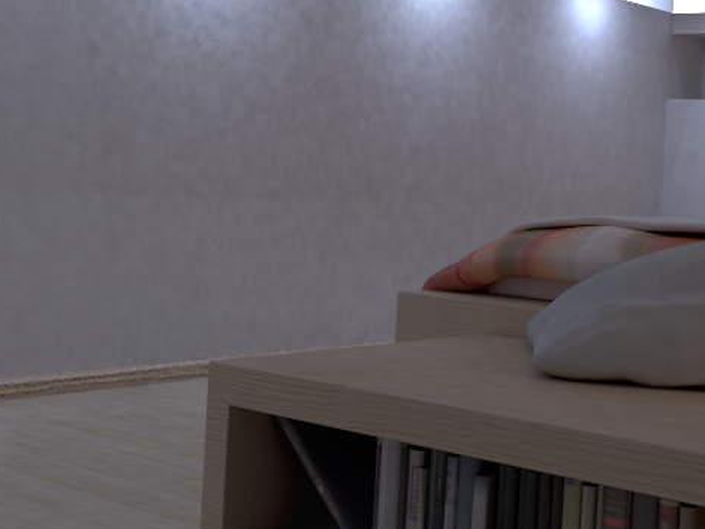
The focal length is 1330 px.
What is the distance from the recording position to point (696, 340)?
5.74 feet

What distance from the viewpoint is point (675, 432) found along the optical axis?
1439 mm

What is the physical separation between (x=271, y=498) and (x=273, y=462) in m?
0.05

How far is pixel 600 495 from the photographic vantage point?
1503 millimetres

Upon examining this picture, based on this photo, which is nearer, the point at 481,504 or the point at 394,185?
the point at 481,504

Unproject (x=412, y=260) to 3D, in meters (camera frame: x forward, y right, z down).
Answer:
(4.25, 0.19, -0.01)

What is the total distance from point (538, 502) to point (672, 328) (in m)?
0.35

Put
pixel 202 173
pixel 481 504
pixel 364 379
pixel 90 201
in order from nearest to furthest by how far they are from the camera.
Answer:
pixel 481 504, pixel 364 379, pixel 90 201, pixel 202 173

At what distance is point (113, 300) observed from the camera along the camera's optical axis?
339cm

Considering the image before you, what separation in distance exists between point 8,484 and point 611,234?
3.71ft

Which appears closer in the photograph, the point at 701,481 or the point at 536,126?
the point at 701,481

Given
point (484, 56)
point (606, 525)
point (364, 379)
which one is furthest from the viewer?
point (484, 56)

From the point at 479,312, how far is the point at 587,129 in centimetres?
279

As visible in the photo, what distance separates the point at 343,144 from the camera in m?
3.96

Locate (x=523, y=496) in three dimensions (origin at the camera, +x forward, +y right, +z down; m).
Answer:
(1.58, 0.20, 0.28)

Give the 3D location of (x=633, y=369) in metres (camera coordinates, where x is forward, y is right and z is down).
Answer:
(1.74, 0.37, 0.14)

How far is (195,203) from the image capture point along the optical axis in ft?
11.7

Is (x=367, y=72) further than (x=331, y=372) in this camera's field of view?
Yes

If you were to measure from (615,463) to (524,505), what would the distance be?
8.2 inches

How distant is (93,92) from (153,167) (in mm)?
262

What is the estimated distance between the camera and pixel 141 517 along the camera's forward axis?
7.15ft

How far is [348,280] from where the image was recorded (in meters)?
4.03

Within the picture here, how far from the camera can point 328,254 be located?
396cm
